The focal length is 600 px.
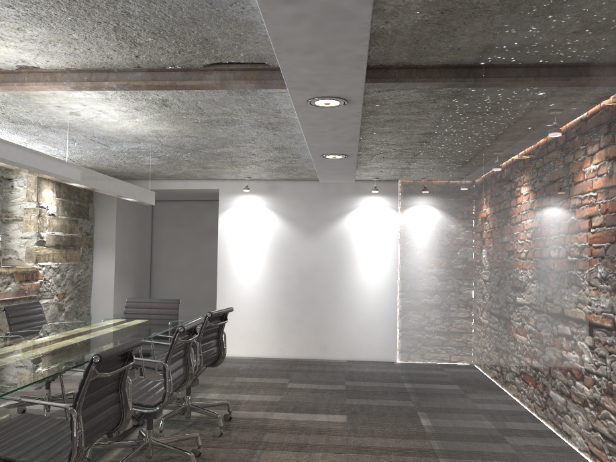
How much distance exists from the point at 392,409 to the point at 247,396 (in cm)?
124

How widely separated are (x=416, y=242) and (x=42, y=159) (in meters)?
3.19

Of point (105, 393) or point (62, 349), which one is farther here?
point (62, 349)

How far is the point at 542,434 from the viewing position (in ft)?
6.00

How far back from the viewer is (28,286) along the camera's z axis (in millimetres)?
5811

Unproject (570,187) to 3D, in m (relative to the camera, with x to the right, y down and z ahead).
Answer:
(0.71, -0.12, 1.64)

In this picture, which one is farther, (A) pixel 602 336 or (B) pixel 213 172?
(B) pixel 213 172

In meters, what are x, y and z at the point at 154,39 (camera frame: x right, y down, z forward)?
(-0.67, -0.84, 2.60)

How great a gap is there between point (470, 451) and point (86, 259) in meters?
5.56

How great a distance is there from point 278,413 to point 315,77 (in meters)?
2.85

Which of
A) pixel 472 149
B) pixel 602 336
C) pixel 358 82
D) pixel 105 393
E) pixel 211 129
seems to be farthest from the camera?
pixel 211 129

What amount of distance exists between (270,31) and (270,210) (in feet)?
16.8

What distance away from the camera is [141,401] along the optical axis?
10.3ft

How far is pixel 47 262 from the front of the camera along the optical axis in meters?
6.22

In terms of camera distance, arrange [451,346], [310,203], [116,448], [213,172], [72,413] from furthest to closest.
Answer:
[310,203] → [213,172] → [116,448] → [451,346] → [72,413]

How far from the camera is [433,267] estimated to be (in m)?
4.16

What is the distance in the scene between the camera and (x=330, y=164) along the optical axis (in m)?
5.11

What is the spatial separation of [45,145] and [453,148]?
11.7ft

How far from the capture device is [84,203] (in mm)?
7072

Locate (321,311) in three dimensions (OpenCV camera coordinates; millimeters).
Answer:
(164, 960, 7125)

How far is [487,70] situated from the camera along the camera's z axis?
2630 millimetres

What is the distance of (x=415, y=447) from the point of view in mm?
3838

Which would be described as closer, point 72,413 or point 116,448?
point 72,413
